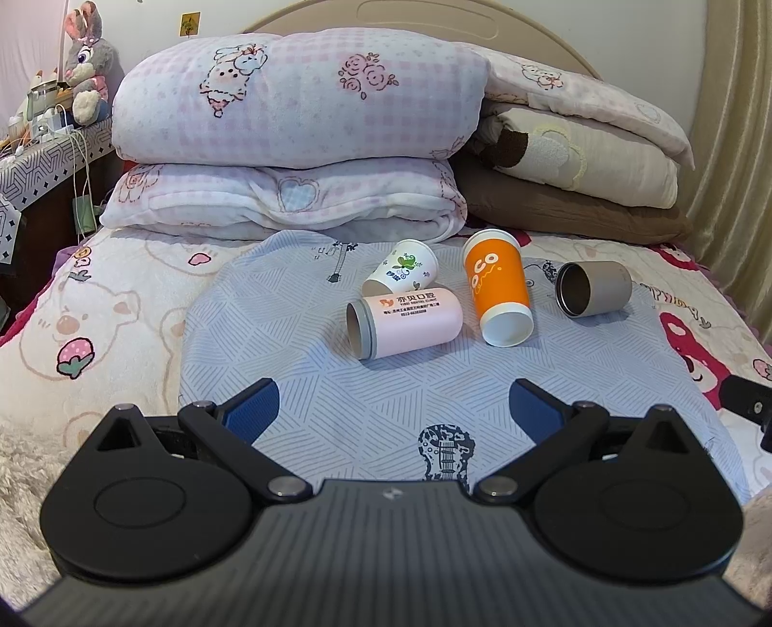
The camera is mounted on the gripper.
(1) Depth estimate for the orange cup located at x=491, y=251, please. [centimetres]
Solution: Estimated at 42.8 cm.
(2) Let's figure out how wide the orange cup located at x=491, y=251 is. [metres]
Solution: I'd say 0.064 m.
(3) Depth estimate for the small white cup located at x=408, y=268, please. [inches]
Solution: The camera is 16.4 in from the small white cup located at x=408, y=268.
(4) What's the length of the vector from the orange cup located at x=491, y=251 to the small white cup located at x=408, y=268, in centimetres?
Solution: ~10.6 cm
